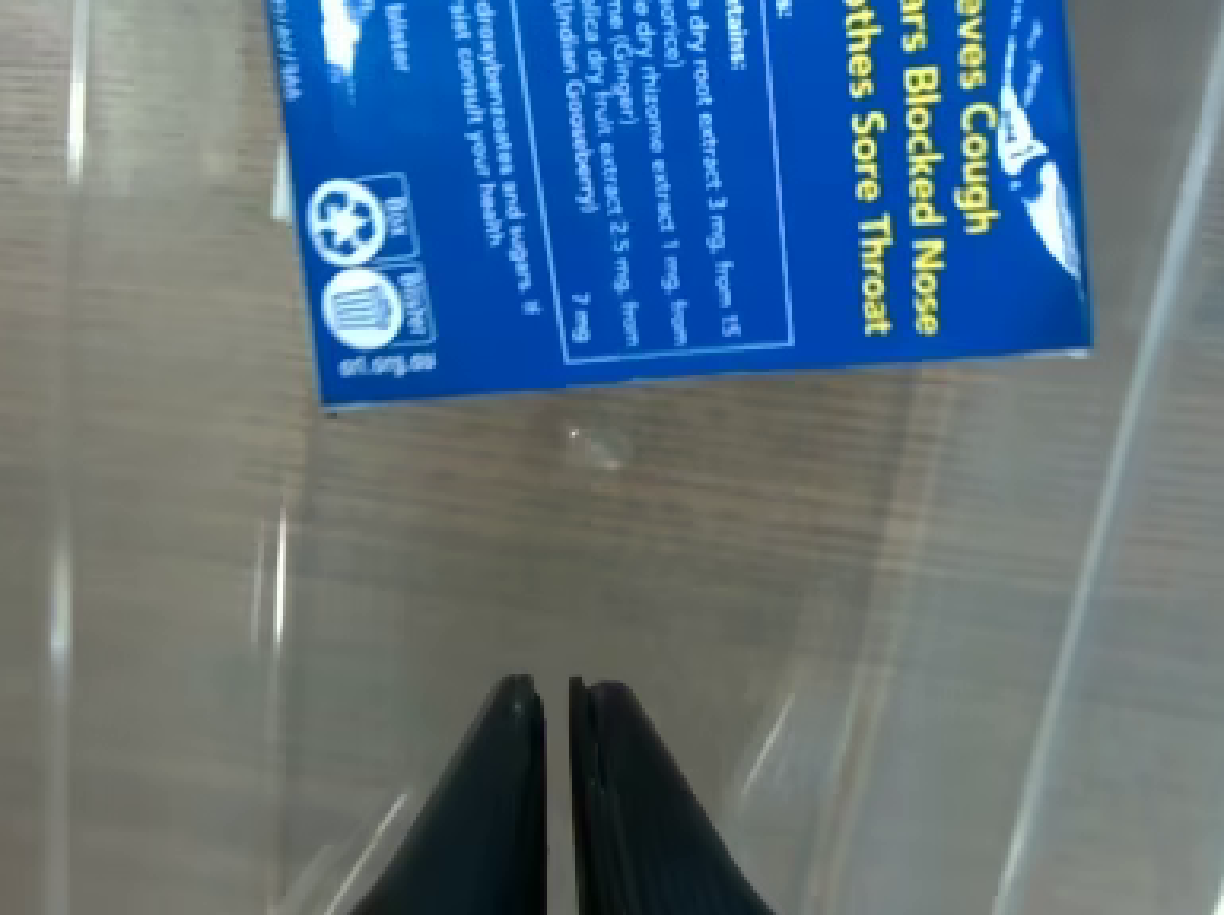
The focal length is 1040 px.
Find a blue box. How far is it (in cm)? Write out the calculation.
Location: (672, 58)
Endpoints: (280, 92), (1063, 34)
Span in the image = √((1063 − 280)² + (92 − 34)²) = 785 px
True span ≈ 7.7 cm
Distance = focal length × true span / span in the image = 1040 × 7.7 / 785 = 10.2 cm
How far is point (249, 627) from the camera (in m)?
0.206
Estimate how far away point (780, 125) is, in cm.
10.1
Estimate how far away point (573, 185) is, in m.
0.105
